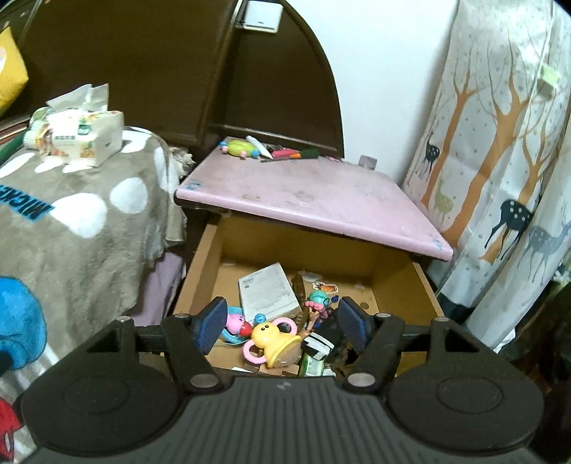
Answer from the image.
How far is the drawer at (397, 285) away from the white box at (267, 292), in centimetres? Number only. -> 24.7
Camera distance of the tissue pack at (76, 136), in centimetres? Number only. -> 27.8
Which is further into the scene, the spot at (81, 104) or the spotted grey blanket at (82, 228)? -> spot at (81, 104)
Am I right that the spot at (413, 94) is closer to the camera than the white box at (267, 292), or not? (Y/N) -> N
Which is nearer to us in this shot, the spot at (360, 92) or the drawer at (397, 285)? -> drawer at (397, 285)
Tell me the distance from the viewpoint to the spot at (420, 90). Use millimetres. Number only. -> 596
